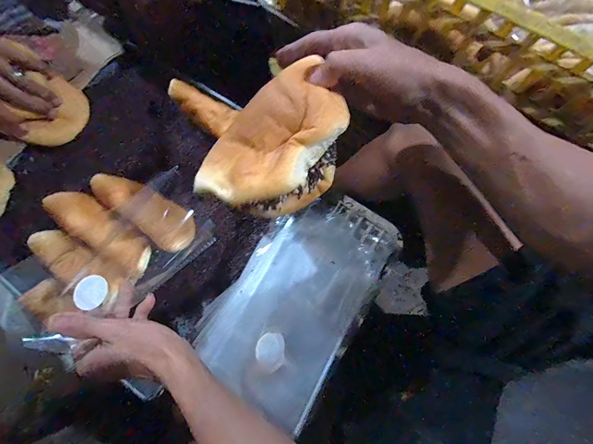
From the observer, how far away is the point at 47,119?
49.2 cm

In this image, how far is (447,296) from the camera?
0.419 metres

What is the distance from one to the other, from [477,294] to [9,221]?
27.95 inches

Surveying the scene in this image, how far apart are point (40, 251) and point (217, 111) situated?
31.6cm

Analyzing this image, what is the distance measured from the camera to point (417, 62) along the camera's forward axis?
9.66 inches

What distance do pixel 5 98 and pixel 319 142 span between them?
50.6 cm

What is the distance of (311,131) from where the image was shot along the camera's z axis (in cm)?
23.5

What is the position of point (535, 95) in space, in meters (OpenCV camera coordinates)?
(0.243, -0.129, 0.312)

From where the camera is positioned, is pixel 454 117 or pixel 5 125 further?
pixel 5 125

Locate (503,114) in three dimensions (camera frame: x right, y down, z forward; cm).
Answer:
(16.7, -8.7, 24.6)

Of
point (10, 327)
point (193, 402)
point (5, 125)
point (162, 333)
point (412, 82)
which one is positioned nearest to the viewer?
point (412, 82)

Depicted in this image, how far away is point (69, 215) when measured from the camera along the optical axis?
40.5cm

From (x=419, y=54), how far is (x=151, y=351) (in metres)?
0.357

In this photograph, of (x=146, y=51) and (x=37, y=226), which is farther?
(x=146, y=51)

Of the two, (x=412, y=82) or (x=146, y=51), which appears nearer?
(x=412, y=82)

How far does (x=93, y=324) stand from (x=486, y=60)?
0.466m

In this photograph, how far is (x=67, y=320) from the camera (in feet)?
0.910

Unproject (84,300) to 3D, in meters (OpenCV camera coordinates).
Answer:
(-0.207, 0.076, 0.299)

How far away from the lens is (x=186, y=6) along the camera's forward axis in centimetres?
54.8

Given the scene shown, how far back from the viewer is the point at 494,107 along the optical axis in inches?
9.67

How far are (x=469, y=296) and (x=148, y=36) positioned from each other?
2.266ft

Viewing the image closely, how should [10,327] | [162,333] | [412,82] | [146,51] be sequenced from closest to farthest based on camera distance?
[412,82], [162,333], [10,327], [146,51]

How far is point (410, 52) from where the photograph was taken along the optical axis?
9.79 inches
